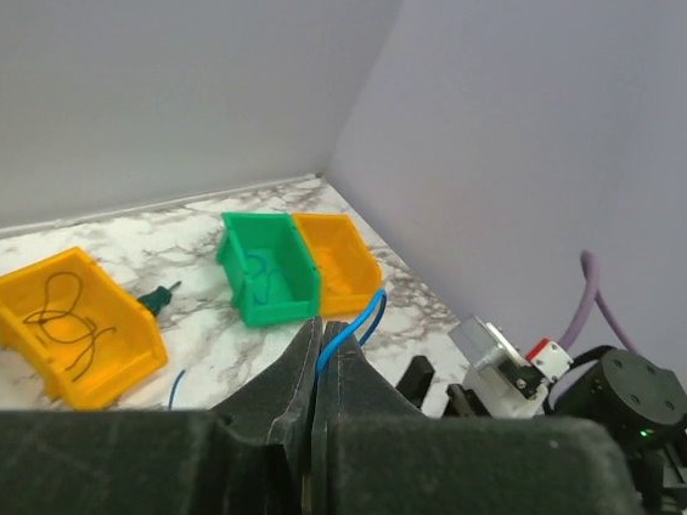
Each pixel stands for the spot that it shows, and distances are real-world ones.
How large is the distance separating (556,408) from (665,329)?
500mm

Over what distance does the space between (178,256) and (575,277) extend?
648 millimetres

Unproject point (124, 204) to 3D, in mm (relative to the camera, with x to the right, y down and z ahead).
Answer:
(-358, -86, 782)

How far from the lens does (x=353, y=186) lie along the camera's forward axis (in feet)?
3.50

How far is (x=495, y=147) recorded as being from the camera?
823mm

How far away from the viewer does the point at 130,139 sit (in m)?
0.70

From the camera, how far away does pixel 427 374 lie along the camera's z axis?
1.140 ft

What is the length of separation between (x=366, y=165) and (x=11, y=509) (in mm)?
1023

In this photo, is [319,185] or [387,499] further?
[319,185]

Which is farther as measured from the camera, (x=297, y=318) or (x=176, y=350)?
(x=297, y=318)

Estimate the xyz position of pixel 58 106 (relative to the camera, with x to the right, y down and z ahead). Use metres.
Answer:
(-0.356, -0.189, 0.601)

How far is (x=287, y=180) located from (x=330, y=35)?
0.31 meters

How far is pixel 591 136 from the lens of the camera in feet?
2.36

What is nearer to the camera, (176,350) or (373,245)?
(176,350)

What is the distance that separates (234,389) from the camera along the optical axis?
0.63m

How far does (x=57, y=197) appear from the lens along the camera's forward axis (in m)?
0.69

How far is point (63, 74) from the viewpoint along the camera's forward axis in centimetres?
57.8
